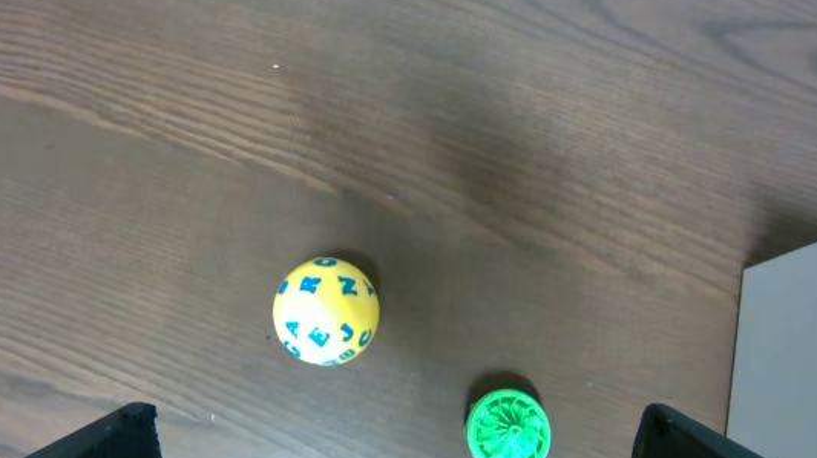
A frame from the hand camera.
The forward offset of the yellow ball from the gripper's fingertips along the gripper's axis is 0.175m.
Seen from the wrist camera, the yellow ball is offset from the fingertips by 0.036m left.
